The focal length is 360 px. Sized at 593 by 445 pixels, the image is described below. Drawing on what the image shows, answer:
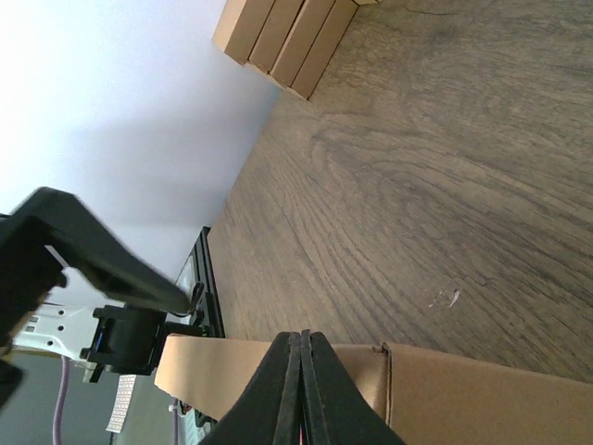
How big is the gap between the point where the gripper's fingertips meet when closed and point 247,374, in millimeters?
37

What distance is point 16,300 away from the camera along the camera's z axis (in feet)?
0.59

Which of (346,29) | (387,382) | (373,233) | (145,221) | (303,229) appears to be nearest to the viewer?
(387,382)

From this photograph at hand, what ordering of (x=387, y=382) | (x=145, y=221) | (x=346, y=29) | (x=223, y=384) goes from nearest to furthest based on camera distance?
(x=387, y=382) < (x=223, y=384) < (x=346, y=29) < (x=145, y=221)

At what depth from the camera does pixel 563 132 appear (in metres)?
0.20

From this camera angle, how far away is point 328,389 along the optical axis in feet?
0.21

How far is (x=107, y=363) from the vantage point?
42.0 centimetres

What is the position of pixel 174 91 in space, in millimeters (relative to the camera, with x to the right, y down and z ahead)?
(-212, -232, 636)

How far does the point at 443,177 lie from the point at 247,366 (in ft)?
0.65

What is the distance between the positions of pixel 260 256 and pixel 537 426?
389 millimetres

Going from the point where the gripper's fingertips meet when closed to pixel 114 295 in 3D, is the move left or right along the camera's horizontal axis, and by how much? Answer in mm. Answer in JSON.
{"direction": "left", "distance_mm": 97}

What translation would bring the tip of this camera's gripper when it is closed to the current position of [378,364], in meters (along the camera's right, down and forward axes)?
(0.018, -0.001, -0.010)

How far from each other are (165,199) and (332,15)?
460 millimetres

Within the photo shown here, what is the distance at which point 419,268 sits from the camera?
0.822 feet

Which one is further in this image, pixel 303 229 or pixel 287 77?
pixel 287 77

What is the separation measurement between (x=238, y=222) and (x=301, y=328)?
0.28 m

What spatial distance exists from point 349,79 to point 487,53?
188mm

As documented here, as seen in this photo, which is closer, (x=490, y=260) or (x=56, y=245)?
(x=56, y=245)

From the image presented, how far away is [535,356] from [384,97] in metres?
0.26

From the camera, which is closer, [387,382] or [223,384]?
[387,382]

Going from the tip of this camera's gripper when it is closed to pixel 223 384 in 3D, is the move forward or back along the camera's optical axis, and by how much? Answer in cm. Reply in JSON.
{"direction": "forward", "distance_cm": 4.2}

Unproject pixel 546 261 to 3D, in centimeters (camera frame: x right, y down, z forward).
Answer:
(12.8, 2.0, 18.3)

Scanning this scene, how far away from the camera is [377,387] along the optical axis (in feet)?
0.27

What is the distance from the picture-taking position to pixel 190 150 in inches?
27.23

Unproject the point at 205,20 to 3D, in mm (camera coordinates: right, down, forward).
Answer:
(-150, -337, 599)

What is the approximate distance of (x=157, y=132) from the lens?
0.66 meters

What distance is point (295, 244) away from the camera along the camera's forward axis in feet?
1.34
